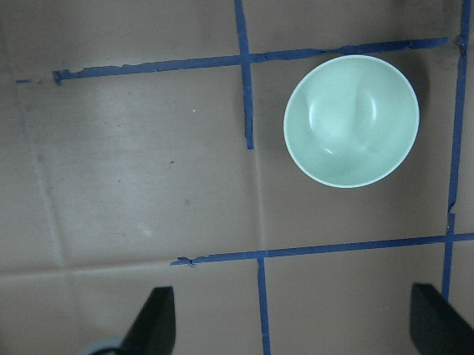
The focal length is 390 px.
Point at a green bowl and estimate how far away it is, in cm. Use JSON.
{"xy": [352, 116], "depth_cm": 43.1}
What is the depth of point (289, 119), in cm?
39.2
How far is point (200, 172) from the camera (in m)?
0.451
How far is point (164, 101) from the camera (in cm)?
42.7
